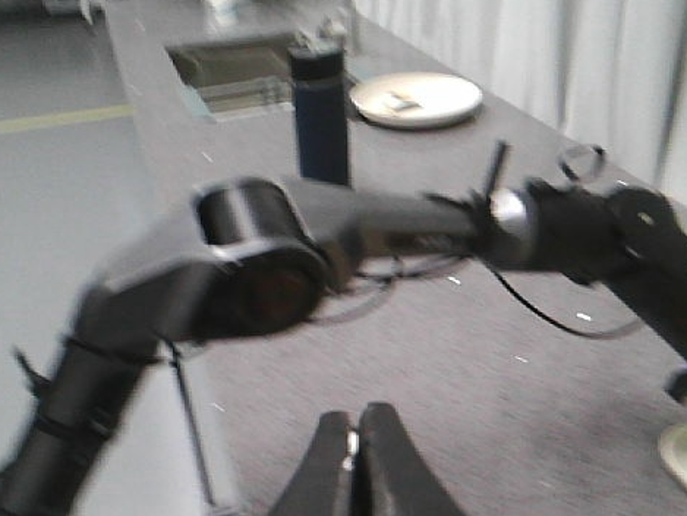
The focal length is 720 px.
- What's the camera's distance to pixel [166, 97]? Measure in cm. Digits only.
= 145.6
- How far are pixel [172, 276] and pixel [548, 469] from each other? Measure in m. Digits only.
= 0.367
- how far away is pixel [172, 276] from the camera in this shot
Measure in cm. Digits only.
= 35.2
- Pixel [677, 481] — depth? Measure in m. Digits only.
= 0.556
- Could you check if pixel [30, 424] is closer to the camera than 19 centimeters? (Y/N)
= N.
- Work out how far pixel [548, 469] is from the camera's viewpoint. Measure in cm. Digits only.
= 57.3
